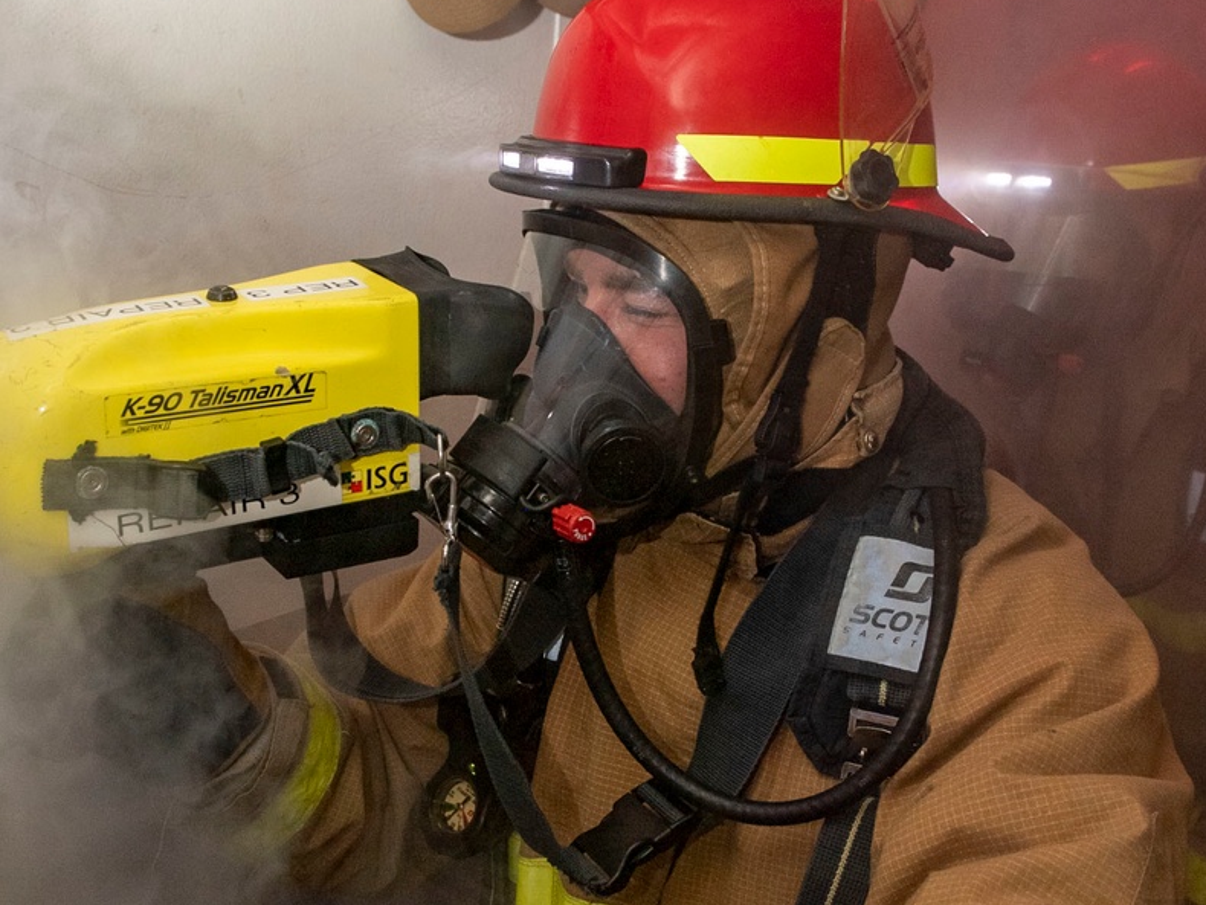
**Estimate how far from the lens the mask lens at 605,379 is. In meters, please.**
0.93 meters or so.

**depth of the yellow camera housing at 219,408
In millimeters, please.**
Roughly 819 millimeters from the viewpoint.

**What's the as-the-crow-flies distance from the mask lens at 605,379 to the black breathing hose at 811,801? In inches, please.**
11 inches

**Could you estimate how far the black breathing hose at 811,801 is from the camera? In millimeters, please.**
I'd say 886 millimeters.

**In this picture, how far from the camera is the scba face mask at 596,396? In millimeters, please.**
Around 923 millimeters.

